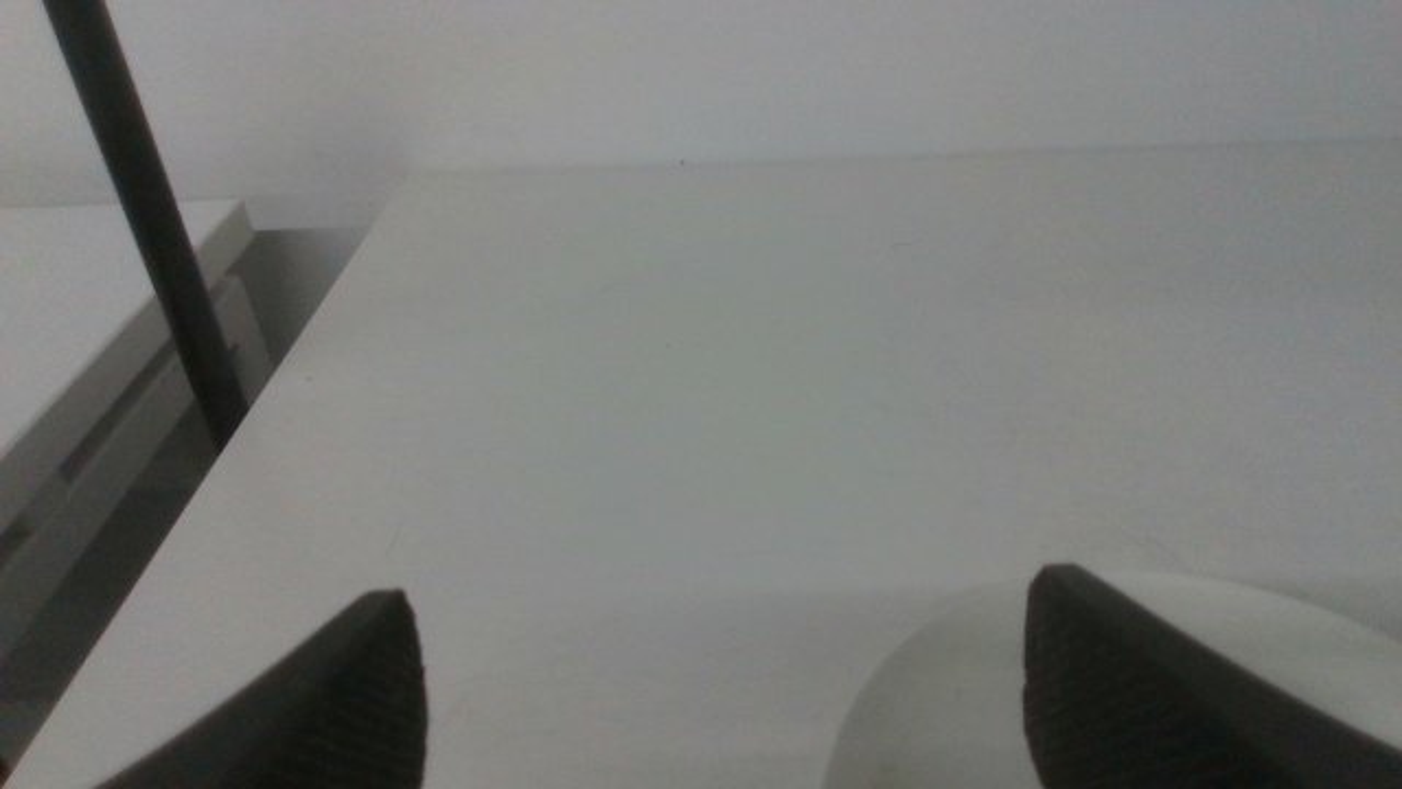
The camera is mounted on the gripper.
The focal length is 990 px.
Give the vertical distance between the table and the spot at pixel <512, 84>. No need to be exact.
Its height is 6 centimeters.
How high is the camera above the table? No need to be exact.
The camera is at 22 centimeters.
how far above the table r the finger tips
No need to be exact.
I'd estimate 13 centimeters.
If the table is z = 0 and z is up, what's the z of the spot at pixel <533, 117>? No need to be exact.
It's 4 centimeters up.
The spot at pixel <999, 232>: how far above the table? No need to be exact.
It's 0 centimeters up.
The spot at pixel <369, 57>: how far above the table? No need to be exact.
It's 8 centimeters up.
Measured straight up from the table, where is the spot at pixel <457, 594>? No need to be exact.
It's 0 centimeters up.
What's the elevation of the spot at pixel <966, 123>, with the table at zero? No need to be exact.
Its height is 2 centimeters.
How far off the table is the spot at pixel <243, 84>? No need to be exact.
Its height is 6 centimeters.
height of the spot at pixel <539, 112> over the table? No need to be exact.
It's 4 centimeters up.
